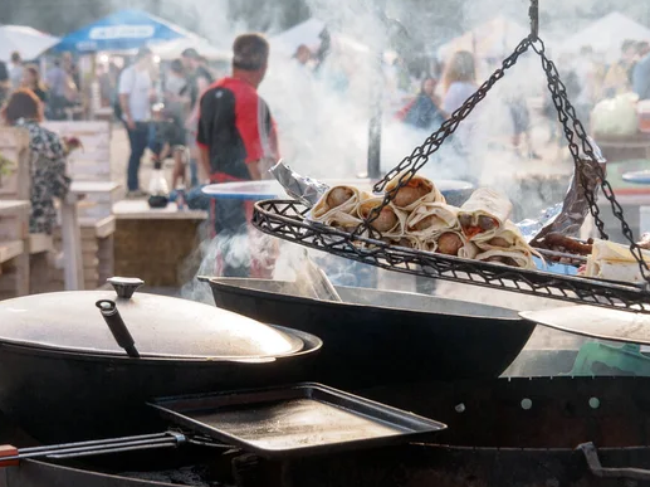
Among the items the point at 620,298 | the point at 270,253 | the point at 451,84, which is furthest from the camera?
the point at 451,84

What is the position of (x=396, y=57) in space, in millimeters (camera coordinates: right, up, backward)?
(575, 1492, -8904)

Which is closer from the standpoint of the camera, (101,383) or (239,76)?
(101,383)

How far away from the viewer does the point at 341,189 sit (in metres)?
2.25

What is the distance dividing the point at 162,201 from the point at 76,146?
93 centimetres

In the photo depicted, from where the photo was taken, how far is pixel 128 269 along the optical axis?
29.5 feet

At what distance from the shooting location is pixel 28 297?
86.4 inches

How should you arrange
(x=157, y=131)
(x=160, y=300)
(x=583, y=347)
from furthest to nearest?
(x=157, y=131), (x=583, y=347), (x=160, y=300)

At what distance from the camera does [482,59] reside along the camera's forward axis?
30.0 ft

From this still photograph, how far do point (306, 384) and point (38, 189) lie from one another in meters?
6.43

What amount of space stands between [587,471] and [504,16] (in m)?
7.36

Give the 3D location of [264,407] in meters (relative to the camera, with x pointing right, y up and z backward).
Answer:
(-0.11, -0.30, -2.01)

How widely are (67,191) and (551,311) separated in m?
6.31

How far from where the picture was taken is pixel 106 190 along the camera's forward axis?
866 cm

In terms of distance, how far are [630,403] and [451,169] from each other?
4.80 m

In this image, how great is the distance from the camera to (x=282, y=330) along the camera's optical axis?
2.27 metres

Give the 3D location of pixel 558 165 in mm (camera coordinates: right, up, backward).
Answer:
(1950, 650, -9265)

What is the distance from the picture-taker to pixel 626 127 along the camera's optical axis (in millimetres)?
8613

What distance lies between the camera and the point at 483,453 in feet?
6.92

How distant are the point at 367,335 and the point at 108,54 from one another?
1893cm

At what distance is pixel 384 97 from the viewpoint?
23.1ft

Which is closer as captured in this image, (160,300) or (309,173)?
(160,300)

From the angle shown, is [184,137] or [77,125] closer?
[77,125]
